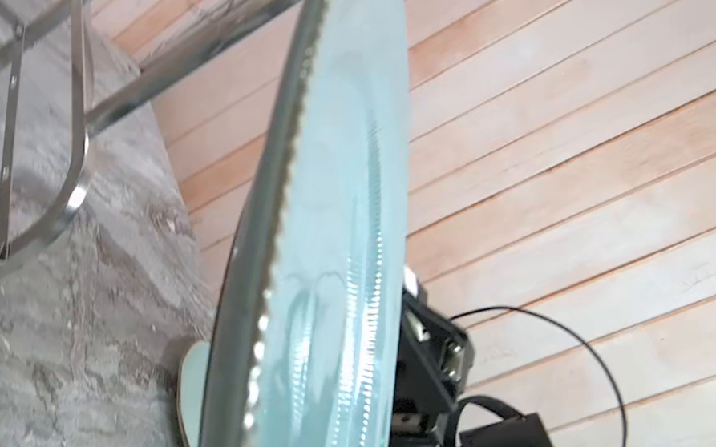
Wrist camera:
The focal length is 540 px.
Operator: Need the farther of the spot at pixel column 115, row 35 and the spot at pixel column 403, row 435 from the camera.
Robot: the spot at pixel column 115, row 35
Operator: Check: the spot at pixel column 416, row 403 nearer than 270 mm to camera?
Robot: no
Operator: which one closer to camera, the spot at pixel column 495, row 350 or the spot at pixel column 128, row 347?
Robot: the spot at pixel column 128, row 347
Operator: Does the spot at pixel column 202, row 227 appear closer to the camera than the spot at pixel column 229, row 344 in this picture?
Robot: no
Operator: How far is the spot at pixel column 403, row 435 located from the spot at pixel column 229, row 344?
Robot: 321 mm
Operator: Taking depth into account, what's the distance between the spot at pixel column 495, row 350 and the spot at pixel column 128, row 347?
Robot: 491 mm
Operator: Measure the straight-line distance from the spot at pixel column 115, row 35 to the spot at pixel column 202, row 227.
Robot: 335 mm
